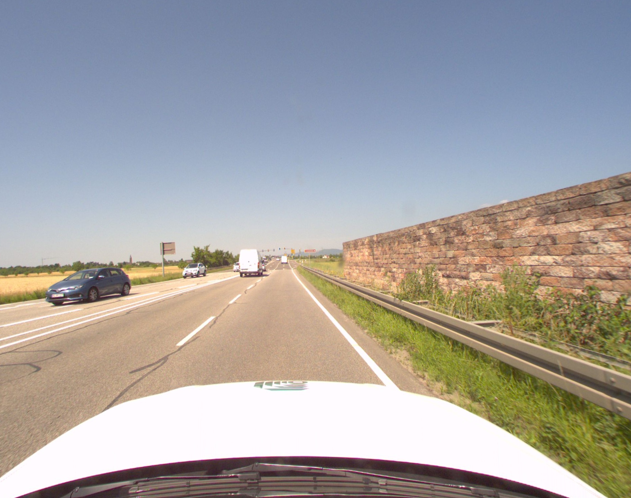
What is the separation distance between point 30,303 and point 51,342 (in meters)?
12.8

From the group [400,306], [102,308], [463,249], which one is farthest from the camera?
[102,308]

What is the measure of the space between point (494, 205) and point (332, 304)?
5.98m

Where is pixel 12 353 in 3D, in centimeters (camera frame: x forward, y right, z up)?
(516, -535, -181)

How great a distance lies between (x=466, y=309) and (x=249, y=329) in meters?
4.20

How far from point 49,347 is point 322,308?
7.05 metres

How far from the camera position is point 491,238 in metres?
6.64

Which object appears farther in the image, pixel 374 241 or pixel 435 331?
pixel 374 241

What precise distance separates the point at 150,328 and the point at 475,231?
24.1ft

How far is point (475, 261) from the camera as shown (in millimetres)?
7106

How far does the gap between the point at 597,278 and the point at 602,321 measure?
1.80 feet

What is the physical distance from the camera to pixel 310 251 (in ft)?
144

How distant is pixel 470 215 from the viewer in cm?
722

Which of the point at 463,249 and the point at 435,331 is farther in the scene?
the point at 463,249

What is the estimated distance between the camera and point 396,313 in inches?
272

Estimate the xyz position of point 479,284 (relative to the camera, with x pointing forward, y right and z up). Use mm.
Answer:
(6053, 2767, -615)

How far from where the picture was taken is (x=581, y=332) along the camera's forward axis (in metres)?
4.48

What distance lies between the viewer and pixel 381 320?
7.21 metres

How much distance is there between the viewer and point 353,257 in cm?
1609

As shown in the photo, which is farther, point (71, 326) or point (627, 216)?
point (71, 326)

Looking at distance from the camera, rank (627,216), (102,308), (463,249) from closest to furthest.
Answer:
(627,216), (463,249), (102,308)

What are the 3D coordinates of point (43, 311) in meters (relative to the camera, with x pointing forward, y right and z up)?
(10.59, -9.69, -2.21)

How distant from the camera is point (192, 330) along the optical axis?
706cm
